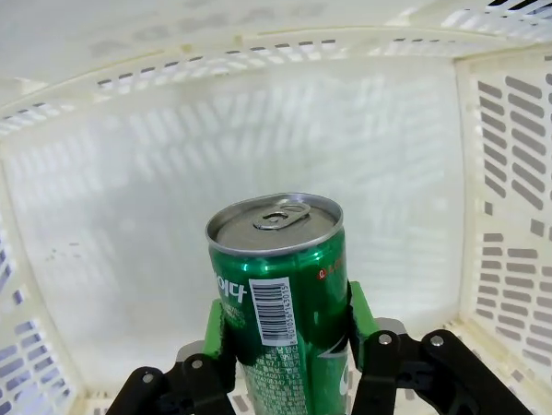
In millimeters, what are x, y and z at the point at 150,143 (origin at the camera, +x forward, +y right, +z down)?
(208, -82, -43)

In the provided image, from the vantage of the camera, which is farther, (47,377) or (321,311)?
(47,377)

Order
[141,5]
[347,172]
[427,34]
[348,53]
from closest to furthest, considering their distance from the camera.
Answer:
[141,5] → [427,34] → [348,53] → [347,172]

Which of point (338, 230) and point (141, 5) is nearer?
point (141, 5)

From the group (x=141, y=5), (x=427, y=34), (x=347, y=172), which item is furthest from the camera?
(x=347, y=172)

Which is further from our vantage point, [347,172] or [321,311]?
[347,172]

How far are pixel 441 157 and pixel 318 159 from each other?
0.325 ft

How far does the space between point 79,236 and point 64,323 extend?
8.2cm

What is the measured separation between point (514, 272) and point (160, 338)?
27.4 cm

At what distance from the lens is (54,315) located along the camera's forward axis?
225 millimetres

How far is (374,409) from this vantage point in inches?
2.89

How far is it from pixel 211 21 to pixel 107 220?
173 mm

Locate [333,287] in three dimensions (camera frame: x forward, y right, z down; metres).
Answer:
(0.114, 0.020, 0.028)

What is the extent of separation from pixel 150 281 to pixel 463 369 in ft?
0.69

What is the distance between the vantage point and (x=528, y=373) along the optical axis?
6.86 inches

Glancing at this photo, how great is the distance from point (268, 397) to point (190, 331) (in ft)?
0.45

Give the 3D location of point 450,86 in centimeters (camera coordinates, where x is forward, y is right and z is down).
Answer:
(22.1, 13.3, -9.4)

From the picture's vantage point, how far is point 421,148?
230 mm

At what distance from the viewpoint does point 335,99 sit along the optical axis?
0.707ft

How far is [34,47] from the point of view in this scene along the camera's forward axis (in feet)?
0.21

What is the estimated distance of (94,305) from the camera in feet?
0.75

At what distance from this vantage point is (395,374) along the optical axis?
8.4 cm

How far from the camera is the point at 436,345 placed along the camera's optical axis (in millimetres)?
96
